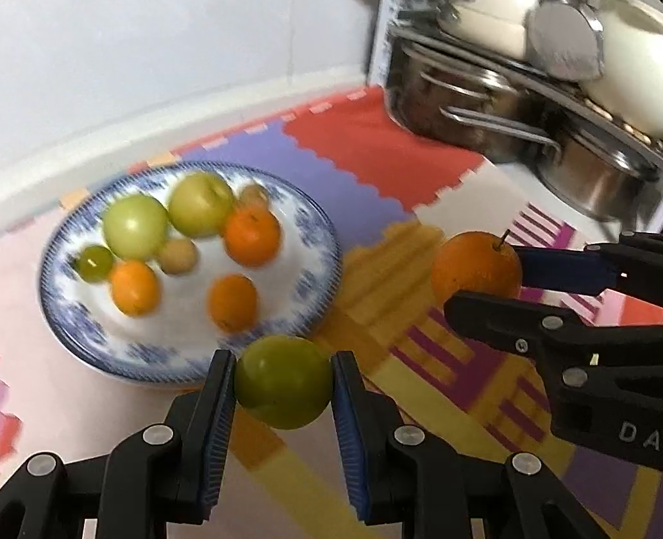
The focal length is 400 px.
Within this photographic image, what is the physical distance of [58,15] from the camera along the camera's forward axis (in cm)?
19.7

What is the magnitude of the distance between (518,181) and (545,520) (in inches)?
17.68

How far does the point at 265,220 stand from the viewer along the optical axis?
0.26m

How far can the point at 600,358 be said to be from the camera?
9.7 cm

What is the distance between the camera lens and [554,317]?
120 millimetres

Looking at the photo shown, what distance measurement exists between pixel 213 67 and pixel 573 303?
0.40 metres

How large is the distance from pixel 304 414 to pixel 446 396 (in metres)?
0.15

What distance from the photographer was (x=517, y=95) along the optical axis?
1.251ft

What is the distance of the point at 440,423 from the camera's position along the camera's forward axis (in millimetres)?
212

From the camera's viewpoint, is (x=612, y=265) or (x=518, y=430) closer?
(x=612, y=265)

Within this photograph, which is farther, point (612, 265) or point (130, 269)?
point (130, 269)

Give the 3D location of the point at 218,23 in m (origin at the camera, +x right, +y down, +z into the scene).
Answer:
(-0.100, -0.233, 0.308)

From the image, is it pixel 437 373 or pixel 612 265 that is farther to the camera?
pixel 437 373

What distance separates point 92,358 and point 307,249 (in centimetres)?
16.4

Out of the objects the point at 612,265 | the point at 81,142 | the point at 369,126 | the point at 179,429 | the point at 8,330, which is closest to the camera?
the point at 179,429

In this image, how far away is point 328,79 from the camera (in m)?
0.45

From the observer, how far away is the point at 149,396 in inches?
7.71

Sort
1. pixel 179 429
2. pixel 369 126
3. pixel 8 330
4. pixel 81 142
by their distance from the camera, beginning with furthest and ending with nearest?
pixel 369 126, pixel 81 142, pixel 8 330, pixel 179 429

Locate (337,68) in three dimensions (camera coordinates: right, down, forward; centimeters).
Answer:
(1.4, -25.7, 46.1)

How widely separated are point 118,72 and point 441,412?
35.4 cm

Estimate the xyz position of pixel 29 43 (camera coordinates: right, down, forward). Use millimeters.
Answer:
(-219, -171, 193)

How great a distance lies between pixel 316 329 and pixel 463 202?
219 mm

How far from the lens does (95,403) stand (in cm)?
18.5
